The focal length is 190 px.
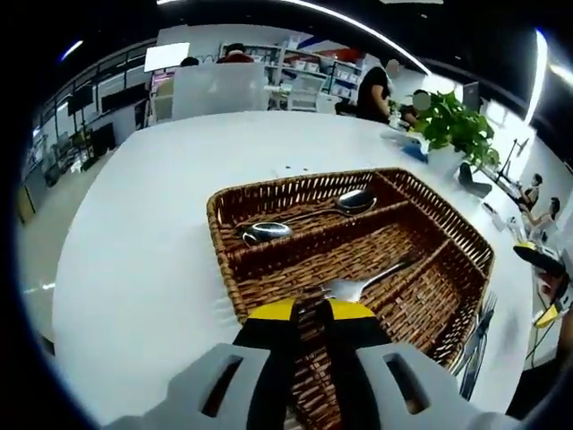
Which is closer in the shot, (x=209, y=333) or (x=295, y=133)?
(x=209, y=333)

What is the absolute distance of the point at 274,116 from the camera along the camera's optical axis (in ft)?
2.224

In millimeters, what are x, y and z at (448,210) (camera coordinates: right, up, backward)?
(252, 18, -263)

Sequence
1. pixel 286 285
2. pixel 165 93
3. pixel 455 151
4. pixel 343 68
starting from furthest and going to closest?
pixel 343 68 → pixel 165 93 → pixel 455 151 → pixel 286 285

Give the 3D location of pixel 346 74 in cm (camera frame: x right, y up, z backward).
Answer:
(102.1, 359.5, -355.7)

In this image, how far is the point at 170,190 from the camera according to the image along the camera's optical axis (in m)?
0.249

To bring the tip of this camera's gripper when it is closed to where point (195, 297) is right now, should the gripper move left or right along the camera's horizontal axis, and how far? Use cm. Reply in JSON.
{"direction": "left", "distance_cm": 9.9}

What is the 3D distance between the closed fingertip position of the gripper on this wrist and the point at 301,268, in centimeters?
6.0

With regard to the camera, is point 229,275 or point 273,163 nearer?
point 229,275

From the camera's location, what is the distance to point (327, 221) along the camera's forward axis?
0.796ft

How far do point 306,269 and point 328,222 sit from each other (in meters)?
0.079

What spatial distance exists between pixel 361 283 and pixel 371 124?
3.338ft

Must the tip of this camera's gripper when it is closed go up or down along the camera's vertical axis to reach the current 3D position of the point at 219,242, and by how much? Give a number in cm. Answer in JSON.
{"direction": "up", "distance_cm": 3.4}

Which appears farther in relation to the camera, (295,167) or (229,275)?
(295,167)

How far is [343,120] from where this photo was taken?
837 millimetres

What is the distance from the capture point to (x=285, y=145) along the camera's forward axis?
1.415ft

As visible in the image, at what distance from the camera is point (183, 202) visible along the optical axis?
0.770 ft

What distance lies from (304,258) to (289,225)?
5.1 cm

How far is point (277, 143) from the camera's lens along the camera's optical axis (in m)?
0.434

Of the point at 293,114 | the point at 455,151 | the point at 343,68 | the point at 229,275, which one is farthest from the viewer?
the point at 343,68

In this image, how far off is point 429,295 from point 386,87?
1.517 metres

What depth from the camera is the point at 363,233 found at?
22.7cm

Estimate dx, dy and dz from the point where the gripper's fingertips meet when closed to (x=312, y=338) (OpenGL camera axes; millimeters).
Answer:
(9, -44, -8)

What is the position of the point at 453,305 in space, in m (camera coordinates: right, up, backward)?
(0.187, -0.106, -0.165)

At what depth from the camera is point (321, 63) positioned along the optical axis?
7.461 feet

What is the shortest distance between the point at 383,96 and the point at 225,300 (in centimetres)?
157.0

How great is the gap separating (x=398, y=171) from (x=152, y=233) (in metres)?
0.413
